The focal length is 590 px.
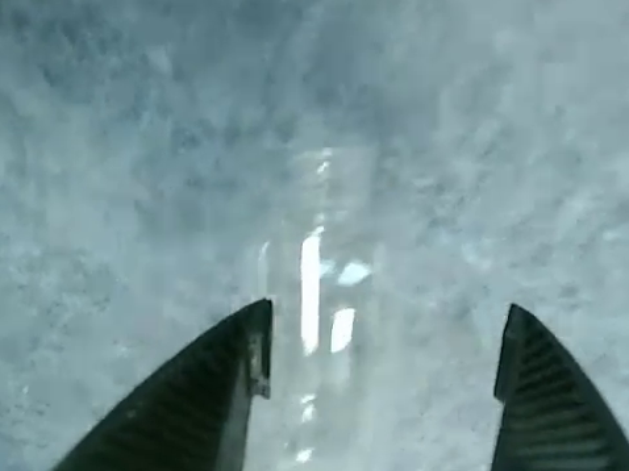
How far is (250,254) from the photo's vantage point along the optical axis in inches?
6.46

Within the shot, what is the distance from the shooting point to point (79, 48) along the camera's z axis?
144 millimetres

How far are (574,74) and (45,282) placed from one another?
0.493 ft

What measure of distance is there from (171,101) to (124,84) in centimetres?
1.2

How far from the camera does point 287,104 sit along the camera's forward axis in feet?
0.482

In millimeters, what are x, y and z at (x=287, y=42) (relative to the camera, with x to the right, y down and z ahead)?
(-6, -46, 141)

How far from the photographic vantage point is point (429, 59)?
0.463 feet

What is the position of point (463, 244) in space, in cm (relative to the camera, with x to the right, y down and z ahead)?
(4.1, 0.2, 16.0)

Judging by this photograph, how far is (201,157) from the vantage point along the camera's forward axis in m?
0.153

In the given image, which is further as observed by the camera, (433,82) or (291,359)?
(291,359)

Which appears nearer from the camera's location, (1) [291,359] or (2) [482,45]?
(2) [482,45]

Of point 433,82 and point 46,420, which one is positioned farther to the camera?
point 46,420

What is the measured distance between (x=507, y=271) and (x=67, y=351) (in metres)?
0.129

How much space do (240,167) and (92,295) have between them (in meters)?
0.057

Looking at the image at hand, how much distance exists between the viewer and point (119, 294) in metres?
0.170

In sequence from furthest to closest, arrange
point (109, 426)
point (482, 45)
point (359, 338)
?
1. point (359, 338)
2. point (482, 45)
3. point (109, 426)

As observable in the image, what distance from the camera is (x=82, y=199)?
6.27 inches

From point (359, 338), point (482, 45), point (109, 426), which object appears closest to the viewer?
point (109, 426)

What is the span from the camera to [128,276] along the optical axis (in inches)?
6.62

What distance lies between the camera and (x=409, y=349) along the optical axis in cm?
17.4

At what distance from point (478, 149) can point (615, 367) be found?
8.1cm

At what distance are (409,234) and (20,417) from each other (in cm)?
13.2

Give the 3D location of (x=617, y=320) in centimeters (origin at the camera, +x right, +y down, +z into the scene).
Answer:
(8.6, 2.4, 16.8)
